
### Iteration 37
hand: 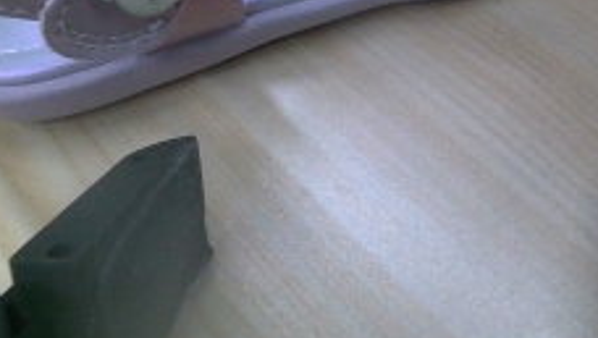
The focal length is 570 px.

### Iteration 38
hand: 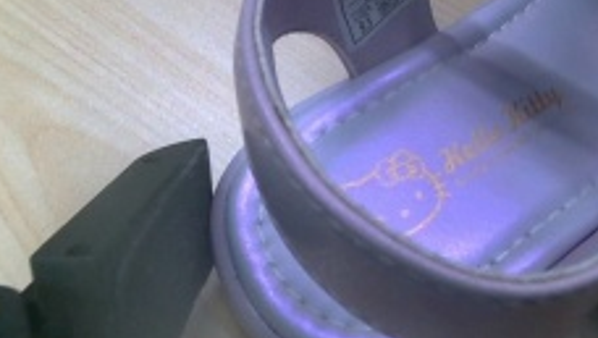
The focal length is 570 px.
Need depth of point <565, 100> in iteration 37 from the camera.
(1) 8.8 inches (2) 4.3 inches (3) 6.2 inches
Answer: (2) 4.3 inches
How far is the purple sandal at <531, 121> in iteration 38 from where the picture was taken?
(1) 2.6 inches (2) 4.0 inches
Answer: (2) 4.0 inches
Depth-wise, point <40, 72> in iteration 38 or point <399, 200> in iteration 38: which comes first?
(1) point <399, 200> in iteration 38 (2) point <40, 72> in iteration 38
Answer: (1) point <399, 200> in iteration 38
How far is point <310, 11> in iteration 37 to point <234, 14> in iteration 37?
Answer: 0.6 inches
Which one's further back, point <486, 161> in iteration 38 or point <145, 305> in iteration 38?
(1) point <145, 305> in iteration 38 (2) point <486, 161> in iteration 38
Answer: (2) point <486, 161> in iteration 38
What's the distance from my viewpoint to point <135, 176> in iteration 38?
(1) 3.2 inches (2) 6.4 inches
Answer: (1) 3.2 inches
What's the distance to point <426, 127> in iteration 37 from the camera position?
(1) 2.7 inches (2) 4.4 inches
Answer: (2) 4.4 inches
